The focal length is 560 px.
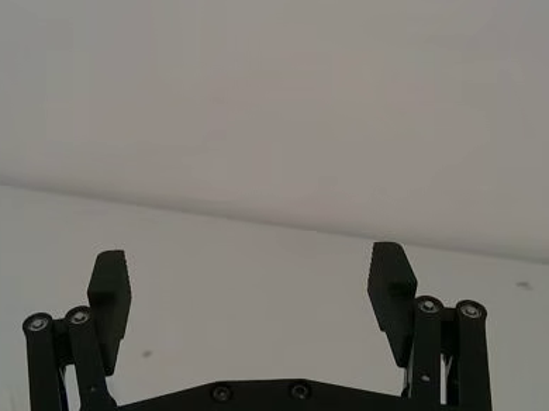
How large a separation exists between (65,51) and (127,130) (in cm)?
8.1

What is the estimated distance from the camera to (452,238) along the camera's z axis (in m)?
0.47

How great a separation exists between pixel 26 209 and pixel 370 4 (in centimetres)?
30.4

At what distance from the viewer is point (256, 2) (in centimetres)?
39.0

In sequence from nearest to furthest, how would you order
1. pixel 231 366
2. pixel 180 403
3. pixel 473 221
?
pixel 180 403 < pixel 231 366 < pixel 473 221

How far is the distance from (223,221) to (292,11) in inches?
6.66

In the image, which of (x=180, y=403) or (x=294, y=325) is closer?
(x=180, y=403)

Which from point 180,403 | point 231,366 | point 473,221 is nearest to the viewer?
point 180,403

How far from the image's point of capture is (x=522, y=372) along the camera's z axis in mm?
349

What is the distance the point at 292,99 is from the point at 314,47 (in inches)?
1.67

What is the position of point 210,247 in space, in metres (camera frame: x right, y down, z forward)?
(-0.049, 0.032, 0.420)

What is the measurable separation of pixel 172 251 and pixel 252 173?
0.313ft

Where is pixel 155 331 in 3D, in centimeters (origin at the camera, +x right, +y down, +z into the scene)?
(-7.5, 7.9, 34.3)

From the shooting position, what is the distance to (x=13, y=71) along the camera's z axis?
18.07 inches

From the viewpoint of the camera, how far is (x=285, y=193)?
0.46 metres

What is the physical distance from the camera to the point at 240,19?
39.8 cm

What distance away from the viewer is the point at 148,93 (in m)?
0.44

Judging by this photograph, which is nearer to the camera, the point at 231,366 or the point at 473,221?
the point at 231,366

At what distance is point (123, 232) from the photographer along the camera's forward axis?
0.42m

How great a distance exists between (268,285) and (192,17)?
0.663 feet

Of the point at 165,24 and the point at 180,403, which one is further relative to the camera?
the point at 165,24

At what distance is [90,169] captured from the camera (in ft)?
1.61

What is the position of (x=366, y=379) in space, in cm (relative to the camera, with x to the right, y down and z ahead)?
(5.4, 10.2, 33.1)
